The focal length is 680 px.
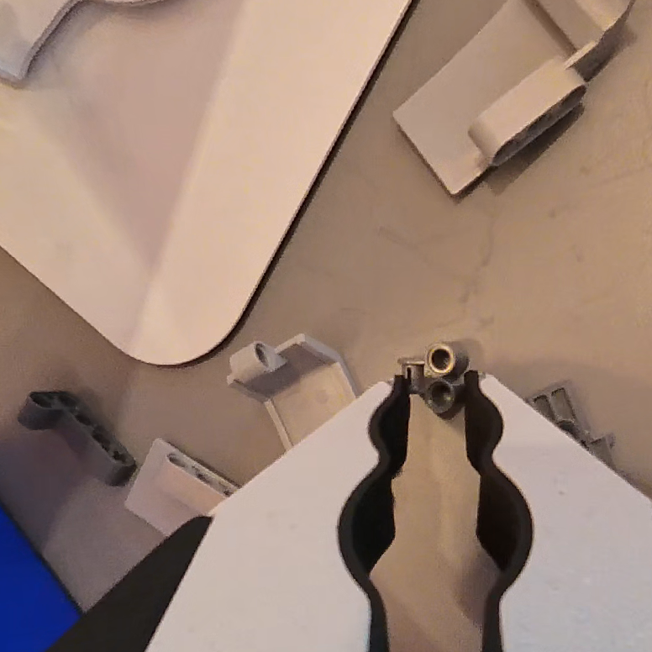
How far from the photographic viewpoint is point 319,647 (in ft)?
0.23

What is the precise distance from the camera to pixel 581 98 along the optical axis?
0.453 ft

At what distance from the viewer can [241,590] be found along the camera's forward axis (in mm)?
81

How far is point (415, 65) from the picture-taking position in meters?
0.16

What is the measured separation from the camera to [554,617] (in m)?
0.07

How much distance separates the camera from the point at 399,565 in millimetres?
158

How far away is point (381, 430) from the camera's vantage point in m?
0.12

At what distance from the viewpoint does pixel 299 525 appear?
9.1cm
